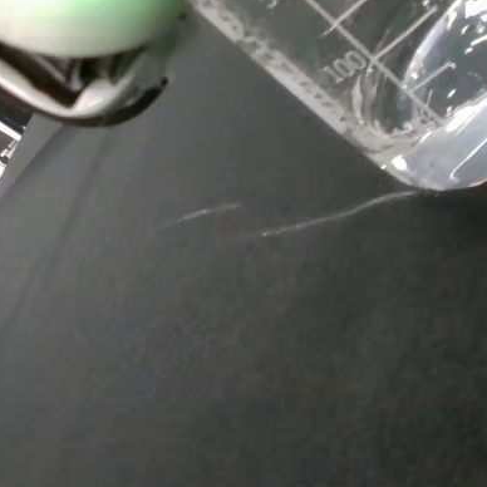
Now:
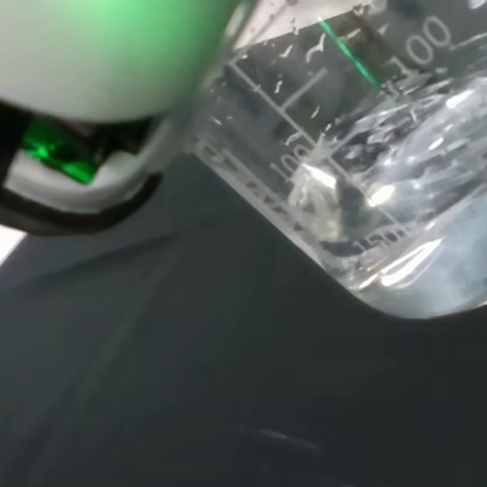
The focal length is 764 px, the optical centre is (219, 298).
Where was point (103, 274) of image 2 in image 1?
[67, 143]
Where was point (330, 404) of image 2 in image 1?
[250, 151]
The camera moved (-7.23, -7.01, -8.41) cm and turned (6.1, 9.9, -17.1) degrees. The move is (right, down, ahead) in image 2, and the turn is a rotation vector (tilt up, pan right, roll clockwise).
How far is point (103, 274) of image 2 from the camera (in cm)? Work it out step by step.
Match in image 1: (67, 143)
Lens distortion: small
With the camera's turn undone = (67, 143) rotated by (-6.1, -9.9, 17.1) degrees = (-27, 162)
Parallax in x = -27 - 103 = -130 px
Pixels from centre = -27 - 219 = -246 px
Depth = (focal length · move right - pixels from centre · move ahead) / parallax = (764 · (-7.23) - (-246) · (-8.41)) / (-130) = (-5523.72 - 2068.86) / (-130) = -7592.58 / (-130) = 58.4 cm
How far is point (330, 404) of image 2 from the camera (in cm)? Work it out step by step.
Match in image 1: (250, 151)
Lens distortion: small
With the camera's turn undone = (250, 151) rotated by (-6.1, -9.9, 17.1) degrees = (149, 228)
Parallax in x = 149 - 330 = -181 px
Pixels from centre = 149 - 219 = -70 px
Depth = (focal length · move right - pixels from centre · move ahead) / parallax = (764 · (-7.23) - (-70) · (-8.41)) / (-181) = (-5523.72 - 588.7) / (-181) = -6112.42 / (-181) = 33.8 cm
